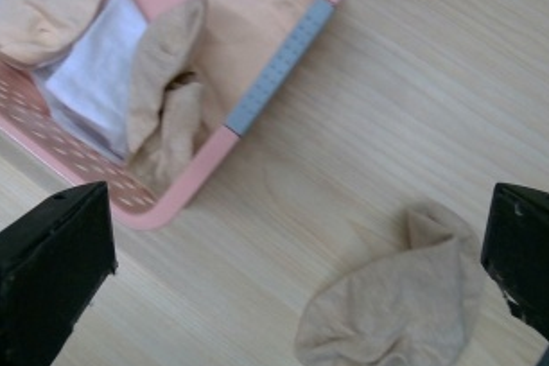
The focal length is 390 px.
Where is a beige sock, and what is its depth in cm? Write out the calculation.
Location: (392, 318)
Endpoints: (362, 269), (449, 364)
Apparent span = √((449 − 362)² + (364 − 269)²) = 129 px
Actual span ≈ 7.7 cm
Depth = focal length × actual span / apparent span = 390 × 7.7 / 129 = 23.3 cm
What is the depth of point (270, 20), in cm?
27.1
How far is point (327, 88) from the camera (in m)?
0.269
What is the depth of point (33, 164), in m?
0.275
